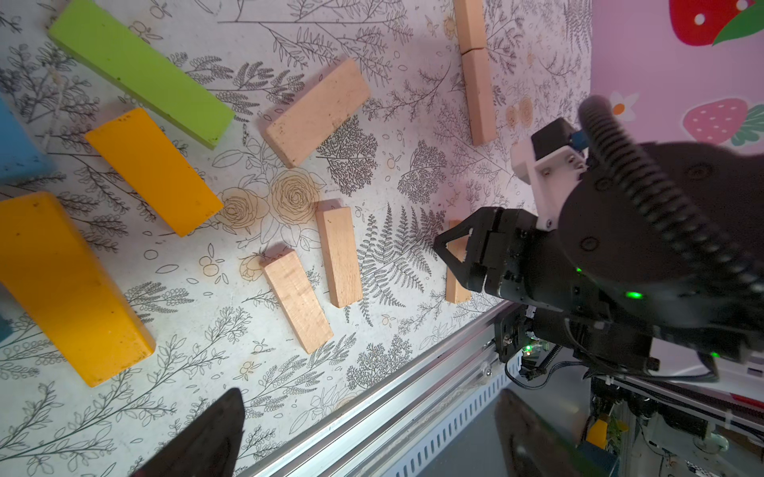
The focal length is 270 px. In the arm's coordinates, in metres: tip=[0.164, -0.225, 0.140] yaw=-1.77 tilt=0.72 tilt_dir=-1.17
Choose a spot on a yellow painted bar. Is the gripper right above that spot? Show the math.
Yellow painted bar: at (131, 141)
Where the gripper would land: (271, 307)
Error right in the picture ~ -0.070 m
Error up in the picture ~ 0.099 m
Picture right, in the arm's axes = (cos(yaw), sin(yaw)) = (cos(-1.77), sin(-1.77)) = (-0.198, -0.980)
Picture up, in the arm's axes = (-sin(yaw), cos(yaw)) = (0.980, -0.198)
Move = error right * picture right + error up * picture up = -0.070 * (-0.198, -0.980) + 0.099 * (0.980, -0.198) = (0.111, 0.049) m
Goal = tip + move = (0.164, -0.225) + (0.111, 0.049) = (0.275, -0.176) m
Distance to move = sqrt(0.111**2 + 0.049**2) = 0.121 m
Lined up (within 0.02 m)? 0.121 >= 0.02, so no
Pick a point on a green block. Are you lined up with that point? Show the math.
Green block: at (86, 30)
Where the gripper would land: (271, 307)
Error right in the picture ~ -0.083 m
Error up in the picture ~ 0.145 m
Picture right, in the arm's axes = (cos(yaw), sin(yaw)) = (cos(-1.77), sin(-1.77)) = (-0.198, -0.980)
Picture up, in the arm's axes = (-sin(yaw), cos(yaw)) = (0.980, -0.198)
Move = error right * picture right + error up * picture up = -0.083 * (-0.198, -0.980) + 0.145 * (0.980, -0.198) = (0.159, 0.053) m
Goal = tip + move = (0.164, -0.225) + (0.159, 0.053) = (0.323, -0.172) m
Distance to move = sqrt(0.159**2 + 0.053**2) = 0.168 m
Lined up (within 0.02 m)? 0.168 >= 0.02, so no
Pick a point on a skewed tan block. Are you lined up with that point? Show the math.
Skewed tan block: at (285, 272)
Where the gripper would land: (271, 307)
Error right in the picture ~ 0.006 m
Error up in the picture ~ 0.026 m
Picture right, in the arm's axes = (cos(yaw), sin(yaw)) = (cos(-1.77), sin(-1.77)) = (-0.198, -0.980)
Picture up, in the arm's axes = (-sin(yaw), cos(yaw)) = (0.980, -0.198)
Move = error right * picture right + error up * picture up = 0.006 * (-0.198, -0.980) + 0.026 * (0.980, -0.198) = (0.024, -0.011) m
Goal = tip + move = (0.164, -0.225) + (0.024, -0.011) = (0.188, -0.236) m
Distance to move = sqrt(0.024**2 + (-0.011)**2) = 0.026 m
Lined up (within 0.02 m)? 0.026 >= 0.02, so no
